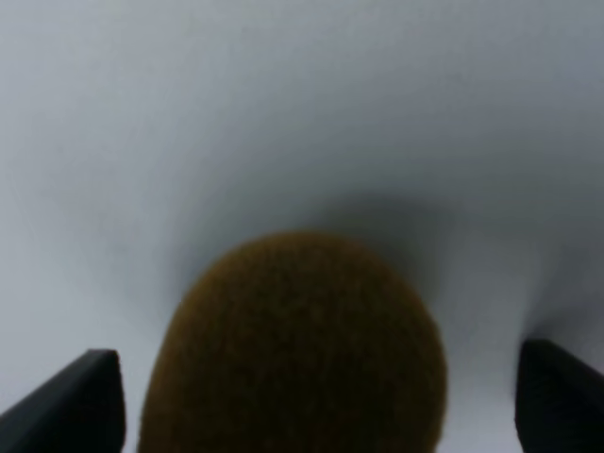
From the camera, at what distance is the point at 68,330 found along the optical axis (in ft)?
0.473

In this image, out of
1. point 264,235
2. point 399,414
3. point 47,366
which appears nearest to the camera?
point 399,414

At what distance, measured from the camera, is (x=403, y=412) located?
0.096 metres

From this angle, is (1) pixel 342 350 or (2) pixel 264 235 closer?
(1) pixel 342 350

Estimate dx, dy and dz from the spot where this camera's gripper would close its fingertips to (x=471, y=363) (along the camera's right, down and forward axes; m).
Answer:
(0.034, -0.001, 0.008)

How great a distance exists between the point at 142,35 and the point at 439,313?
0.082 metres

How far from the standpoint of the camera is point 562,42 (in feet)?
0.312

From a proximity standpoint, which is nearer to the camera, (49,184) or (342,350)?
(342,350)

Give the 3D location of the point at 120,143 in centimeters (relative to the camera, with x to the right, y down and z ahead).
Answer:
(-3.7, -1.8, 11.7)

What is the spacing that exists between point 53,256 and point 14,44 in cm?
4.8

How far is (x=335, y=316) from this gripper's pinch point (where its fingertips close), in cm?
2.7

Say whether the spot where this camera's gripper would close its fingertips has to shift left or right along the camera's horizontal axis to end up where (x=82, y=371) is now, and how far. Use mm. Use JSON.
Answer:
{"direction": "left", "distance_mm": 44}

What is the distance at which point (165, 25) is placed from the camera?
4.10 inches

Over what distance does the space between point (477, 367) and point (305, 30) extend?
0.081 metres

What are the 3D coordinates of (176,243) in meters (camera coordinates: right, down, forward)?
(-0.027, 0.003, 0.126)

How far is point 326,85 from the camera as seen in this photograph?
0.105m

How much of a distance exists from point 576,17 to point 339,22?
39mm

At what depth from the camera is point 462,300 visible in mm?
121

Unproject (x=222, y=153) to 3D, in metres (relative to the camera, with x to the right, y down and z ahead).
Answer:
(-0.016, -0.015, 0.114)

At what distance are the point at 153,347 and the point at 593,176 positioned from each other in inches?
4.11

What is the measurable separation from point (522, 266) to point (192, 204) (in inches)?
2.72

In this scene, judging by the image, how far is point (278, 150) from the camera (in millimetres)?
112

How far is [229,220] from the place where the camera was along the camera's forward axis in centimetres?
12.1

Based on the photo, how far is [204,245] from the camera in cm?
12.5

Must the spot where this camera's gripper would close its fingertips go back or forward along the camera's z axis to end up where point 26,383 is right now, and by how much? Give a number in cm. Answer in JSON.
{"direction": "forward", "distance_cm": 3.6}

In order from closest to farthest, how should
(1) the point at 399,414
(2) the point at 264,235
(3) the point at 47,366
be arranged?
1. (1) the point at 399,414
2. (2) the point at 264,235
3. (3) the point at 47,366

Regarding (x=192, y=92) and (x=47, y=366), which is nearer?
(x=192, y=92)
